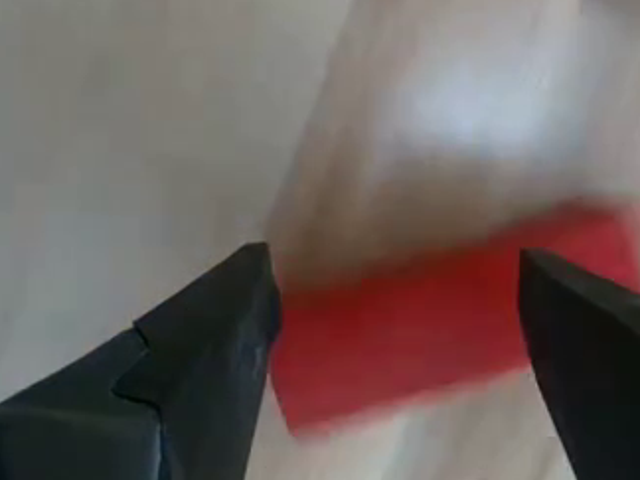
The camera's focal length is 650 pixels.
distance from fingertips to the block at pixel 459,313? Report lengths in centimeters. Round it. 3 cm
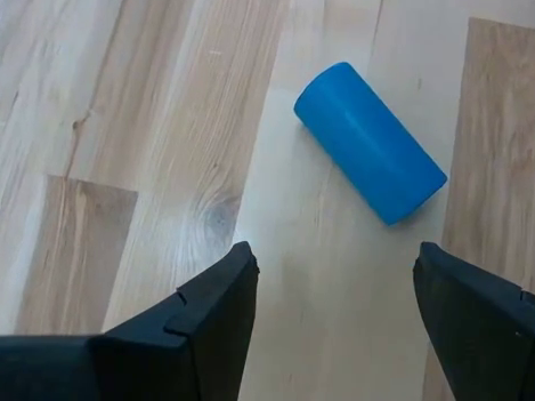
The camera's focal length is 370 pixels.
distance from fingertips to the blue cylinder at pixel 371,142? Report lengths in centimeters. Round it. 5 cm
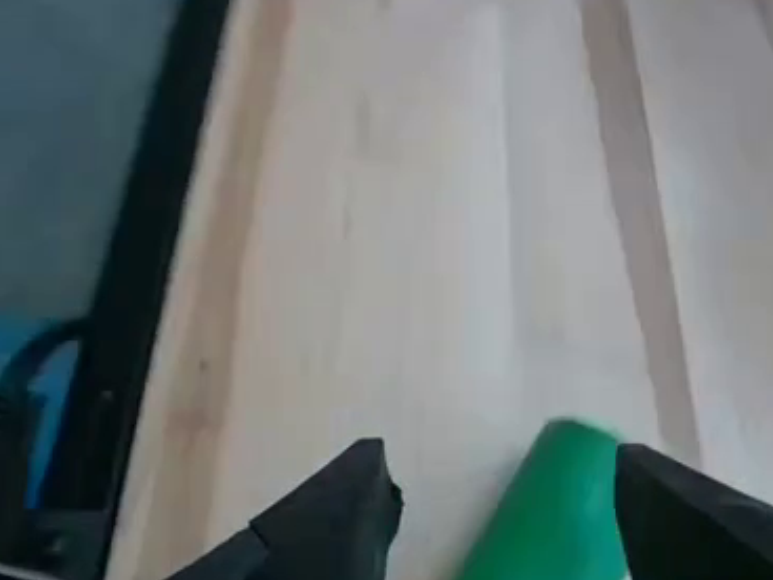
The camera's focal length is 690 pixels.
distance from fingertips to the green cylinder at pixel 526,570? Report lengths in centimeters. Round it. 3 cm
